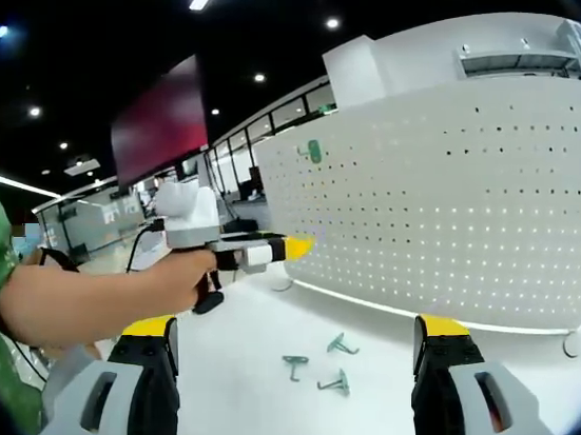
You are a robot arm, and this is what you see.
Input: Which one is more in the foreground, the pegboard @ (461, 219) or the spot at (384, 196)?
Output: pegboard @ (461, 219)
Input: I'd like the distance from the camera to the spot at (165, 285). (Unit: cm) A rough figure will do. Just the number.
Output: 20
Input: Determine whether the spot at (243, 126) or the spot at (328, 224) is closer to the camera.
Output: spot at (328, 224)
Input: Between the spot at (243, 126) and the spot at (444, 156), how far is it (cm)? A rough figure will do. Just the number.
Output: 560
Input: From where this photo was taken, how far away is the spot at (348, 158) (cm)? A rough figure will do. Just the number.
Output: 35
Input: what's the gap in depth from the spot at (444, 156) to the spot at (169, 111)
(Unit: cm) A rough figure will do. Just the number.
Output: 39
